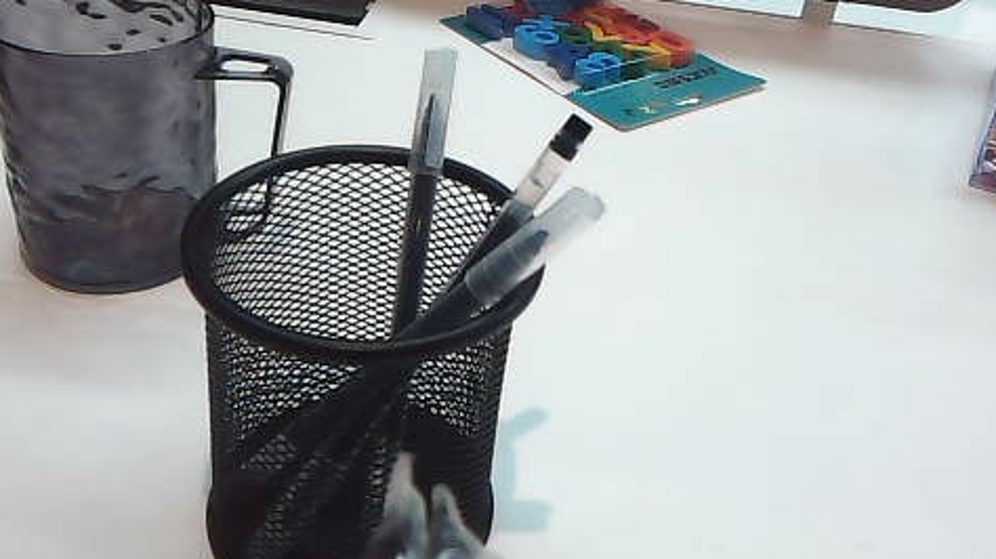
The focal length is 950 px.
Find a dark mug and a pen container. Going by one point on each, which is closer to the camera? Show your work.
Dark mug: at (106, 66), depth ≈ 31.5 cm
Pen container: at (293, 244), depth ≈ 27.7 cm
Depths: 27.7 < 31.5
Closer to the camera: pen container
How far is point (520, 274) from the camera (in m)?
0.223
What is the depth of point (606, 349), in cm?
36.2
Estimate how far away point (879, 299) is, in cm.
41.2
